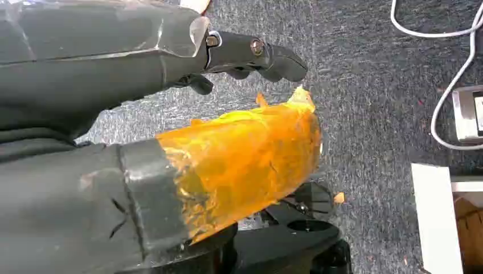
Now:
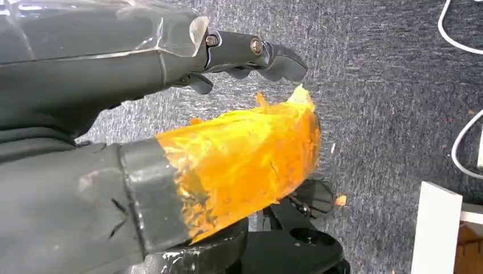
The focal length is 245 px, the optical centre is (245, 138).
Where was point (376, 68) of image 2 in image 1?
[345, 66]
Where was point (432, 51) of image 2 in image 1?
[391, 42]
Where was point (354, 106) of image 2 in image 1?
[333, 104]
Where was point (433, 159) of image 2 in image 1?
[416, 140]
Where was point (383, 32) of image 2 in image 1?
[345, 33]
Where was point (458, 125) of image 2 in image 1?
[431, 104]
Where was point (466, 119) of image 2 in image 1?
[436, 97]
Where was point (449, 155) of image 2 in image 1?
[430, 133]
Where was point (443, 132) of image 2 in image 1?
[419, 113]
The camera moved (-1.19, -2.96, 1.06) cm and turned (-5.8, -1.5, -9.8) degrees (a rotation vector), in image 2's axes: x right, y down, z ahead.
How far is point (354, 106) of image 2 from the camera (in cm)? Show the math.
Same point in image 1: (333, 104)
Lens distortion: small
With the camera's turn undone = (333, 104) rotated by (5.8, 1.5, 9.8) degrees = (349, 95)
Shift in y = 95 - 106 = -11 px
Pixels from centre = 95 - 138 = -43 px
Depth = (focal length · move down - pixels from centre · move ahead) / shift = (245 · (-2.96) - (-43) · 1.06) / (-11) = (-725.2 - (-45.58)) / (-11) = -679.62 / (-11) = 61.8 cm
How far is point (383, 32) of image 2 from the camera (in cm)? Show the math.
Same point in image 1: (345, 33)
Lens distortion: small
With the camera's turn undone = (345, 33) rotated by (5.8, 1.5, 9.8) degrees = (377, 22)
Shift in y = 22 - 32 = -10 px
Pixels from centre = 22 - 138 = -116 px
Depth = (focal length · move down - pixels from centre · move ahead) / shift = (245 · (-2.96) - (-116) · 1.06) / (-10) = (-725.2 - (-122.96)) / (-10) = -602.24 / (-10) = 60.2 cm
